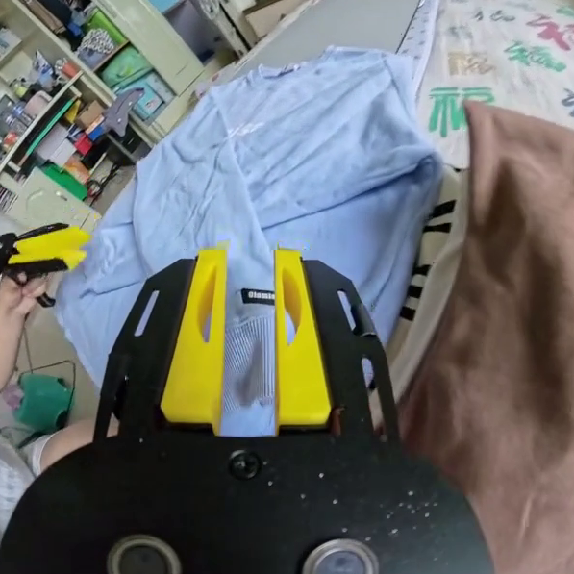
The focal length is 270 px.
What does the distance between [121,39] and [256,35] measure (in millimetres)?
1632

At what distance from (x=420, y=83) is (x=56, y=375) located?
3028 millimetres

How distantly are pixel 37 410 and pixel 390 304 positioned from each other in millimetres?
2367

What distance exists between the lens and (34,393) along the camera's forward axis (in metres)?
1.338

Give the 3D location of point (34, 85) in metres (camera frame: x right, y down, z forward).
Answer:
(-2.853, -2.299, 1.620)

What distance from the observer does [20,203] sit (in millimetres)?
1826

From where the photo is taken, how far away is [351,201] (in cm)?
36.7

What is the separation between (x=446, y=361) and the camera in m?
0.207

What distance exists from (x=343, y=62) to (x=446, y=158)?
1.517 ft

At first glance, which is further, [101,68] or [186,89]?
[186,89]

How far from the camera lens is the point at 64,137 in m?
2.198

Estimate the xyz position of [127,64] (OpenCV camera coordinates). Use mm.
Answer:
(-1802, -2608, 2118)

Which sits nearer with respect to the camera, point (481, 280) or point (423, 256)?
point (481, 280)

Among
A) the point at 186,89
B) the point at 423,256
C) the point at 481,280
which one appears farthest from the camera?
the point at 186,89

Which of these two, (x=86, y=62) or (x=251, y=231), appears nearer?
(x=251, y=231)

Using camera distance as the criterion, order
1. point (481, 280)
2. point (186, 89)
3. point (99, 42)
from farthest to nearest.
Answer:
point (186, 89) > point (99, 42) > point (481, 280)

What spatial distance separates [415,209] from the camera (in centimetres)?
32.9

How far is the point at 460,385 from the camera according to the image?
0.196 metres

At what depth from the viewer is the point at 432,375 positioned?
211 millimetres

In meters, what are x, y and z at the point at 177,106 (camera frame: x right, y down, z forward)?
(-1.345, -2.304, 2.769)

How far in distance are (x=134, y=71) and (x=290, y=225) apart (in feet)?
11.594

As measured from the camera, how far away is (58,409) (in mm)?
1493

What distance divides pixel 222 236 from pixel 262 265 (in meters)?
0.092
